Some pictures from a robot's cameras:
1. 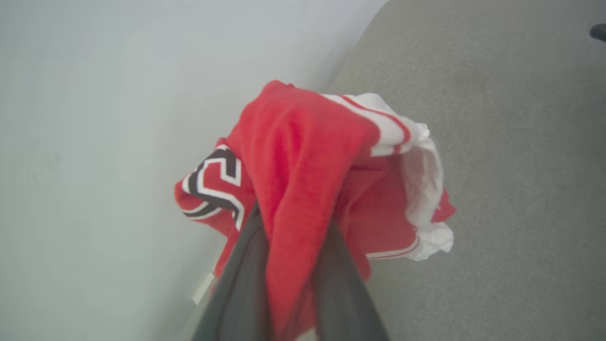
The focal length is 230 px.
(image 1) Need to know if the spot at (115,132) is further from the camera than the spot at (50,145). Yes
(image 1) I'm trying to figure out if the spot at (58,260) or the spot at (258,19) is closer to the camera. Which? The spot at (58,260), it seems.
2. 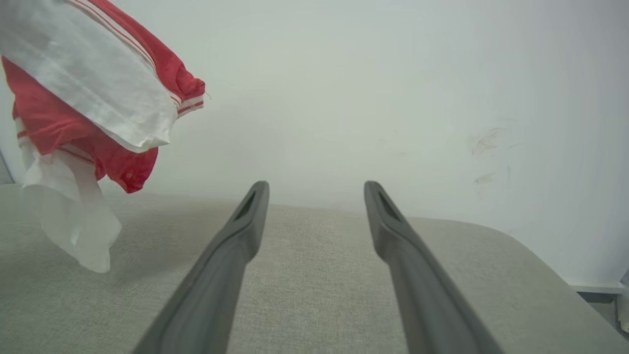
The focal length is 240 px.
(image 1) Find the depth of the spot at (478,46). 15.6 inches, roughly.
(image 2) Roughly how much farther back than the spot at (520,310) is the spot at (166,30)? The spot at (166,30) is 10.5 inches farther back.
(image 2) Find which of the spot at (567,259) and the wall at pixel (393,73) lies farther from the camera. The spot at (567,259).
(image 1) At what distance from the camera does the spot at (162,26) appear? 13.6 inches, roughly.
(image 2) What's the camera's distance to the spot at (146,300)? 9.2 inches or so.
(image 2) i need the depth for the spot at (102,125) About 7.0 inches.
